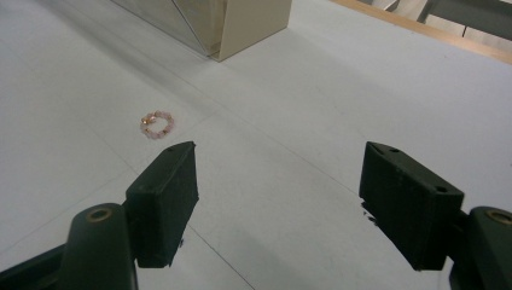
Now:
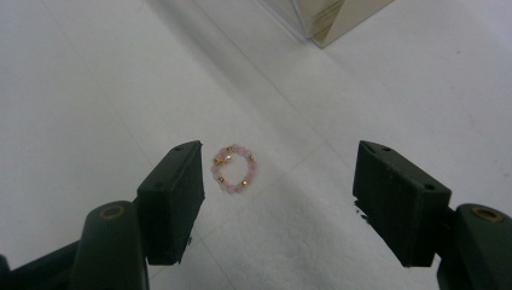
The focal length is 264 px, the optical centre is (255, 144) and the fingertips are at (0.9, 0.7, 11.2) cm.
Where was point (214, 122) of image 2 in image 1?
[142, 101]
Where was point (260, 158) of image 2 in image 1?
[176, 118]
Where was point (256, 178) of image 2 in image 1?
[174, 128]
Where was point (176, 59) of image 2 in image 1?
[115, 72]
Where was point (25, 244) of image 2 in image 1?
out of view
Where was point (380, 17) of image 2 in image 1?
[258, 46]
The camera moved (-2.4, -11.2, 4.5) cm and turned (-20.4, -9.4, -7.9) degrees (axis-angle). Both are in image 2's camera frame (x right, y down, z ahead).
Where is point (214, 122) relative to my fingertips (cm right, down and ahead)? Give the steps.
Match in image 1: (142, 101)
Lens distortion: small
With the camera's turn undone = (142, 101) rotated by (20.4, 9.4, 7.9) degrees = (193, -15)
Parallax in y = -15 - 122 = -137 px
Pixels from centre = -15 - 144 = -159 px
Depth = (focal length × move down - pixels from centre × move ahead) / parallax = (264 × (-11.2) - (-159) × 4.5) / (-137) = (-2956.8 - (-715.5)) / (-137) = -2241.3 / (-137) = 16.4 cm
Right of the camera = (x - centre x) × depth / focal length = (214 - 255) × 16.4 / 264 = -2.5 cm
Down from the camera = (y - centre y) × depth / focal length = (122 - 144) × 16.4 / 264 = -1.4 cm
From the fingertips = (right, down, depth) - fingertips = (-2.5, -1.4, 16.4) - (0.9, 0.7, 11.2) = (-3.4, -2.1, 5.2) cm
Is that point where the fingertips would close? no
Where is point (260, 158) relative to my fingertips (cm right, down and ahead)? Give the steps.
Match in image 1: (176, 118)
Lens distortion: small
With the camera's turn undone = (176, 118) rotated by (20.4, 9.4, 7.9) degrees = (227, 9)
Parallax in y = 9 - 158 = -149 px
Pixels from centre = 9 - 144 = -135 px
Depth = (focal length × move down - pixels from centre × move ahead) / parallax = (264 × (-11.2) - (-135) × 4.5) / (-149) = (-2956.8 - (-607.5)) / (-149) = -2349.3 / (-149) = 15.8 cm
Right of the camera = (x - centre x) × depth / focal length = (260 - 255) × 15.8 / 264 = 0.3 cm
Down from the camera = (y - centre y) × depth / focal length = (158 - 144) × 15.8 / 264 = 0.8 cm
From the fingertips = (right, down, depth) - fingertips = (0.3, 0.8, 15.8) - (0.9, 0.7, 11.2) = (-0.6, 0.1, 4.6) cm
Is that point where the fingertips would close? no
